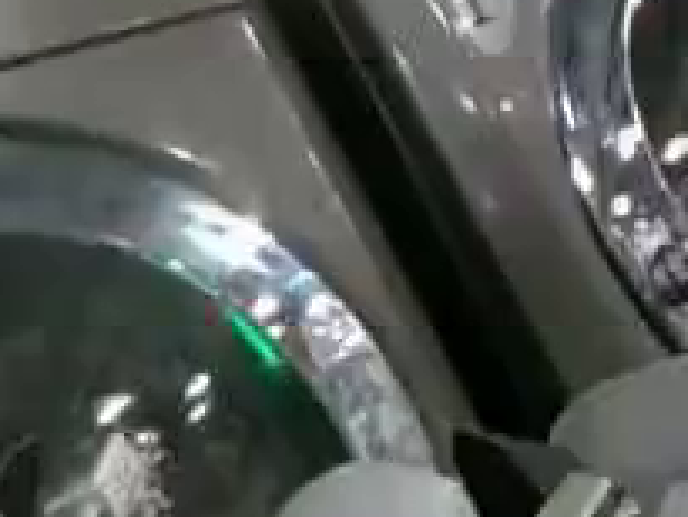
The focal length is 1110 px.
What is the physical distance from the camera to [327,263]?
747mm

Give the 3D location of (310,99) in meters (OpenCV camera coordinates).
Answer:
(-0.029, -0.126, 0.868)

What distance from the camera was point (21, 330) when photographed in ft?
2.04

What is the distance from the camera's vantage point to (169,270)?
0.65 meters

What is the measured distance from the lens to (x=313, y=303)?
27.50 inches

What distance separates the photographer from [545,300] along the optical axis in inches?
32.96

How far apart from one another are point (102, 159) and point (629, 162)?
44.1cm

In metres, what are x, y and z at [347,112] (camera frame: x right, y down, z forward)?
(0.000, -0.114, 0.867)

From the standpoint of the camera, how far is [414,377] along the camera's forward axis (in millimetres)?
775

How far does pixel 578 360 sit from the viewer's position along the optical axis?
2.735 feet

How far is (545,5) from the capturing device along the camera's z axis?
89.4 cm

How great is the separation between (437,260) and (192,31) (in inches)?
10.08

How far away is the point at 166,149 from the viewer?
2.327 ft

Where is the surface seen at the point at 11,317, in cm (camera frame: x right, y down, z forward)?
(-19.1, 3.4, 61.7)
